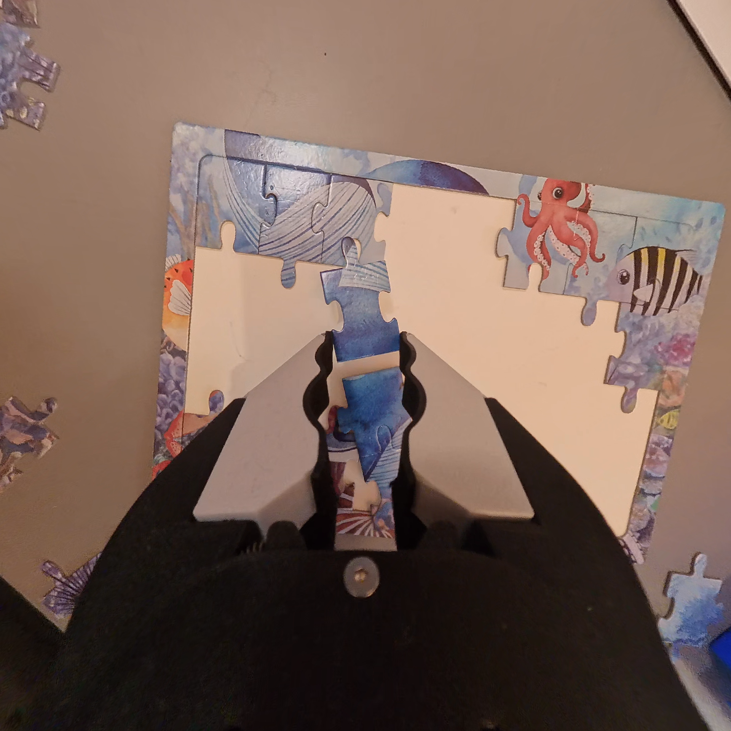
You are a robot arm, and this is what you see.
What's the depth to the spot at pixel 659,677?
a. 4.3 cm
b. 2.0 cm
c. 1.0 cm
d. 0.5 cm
a. 4.3 cm
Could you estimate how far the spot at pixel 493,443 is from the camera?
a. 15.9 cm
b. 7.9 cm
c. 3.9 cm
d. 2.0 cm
b. 7.9 cm
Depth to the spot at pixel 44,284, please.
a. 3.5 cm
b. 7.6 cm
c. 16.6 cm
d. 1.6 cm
c. 16.6 cm
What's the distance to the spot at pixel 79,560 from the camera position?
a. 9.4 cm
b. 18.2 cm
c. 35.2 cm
b. 18.2 cm
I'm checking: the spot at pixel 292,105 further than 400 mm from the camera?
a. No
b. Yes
a. No
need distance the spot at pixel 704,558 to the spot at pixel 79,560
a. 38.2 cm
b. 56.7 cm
a. 38.2 cm
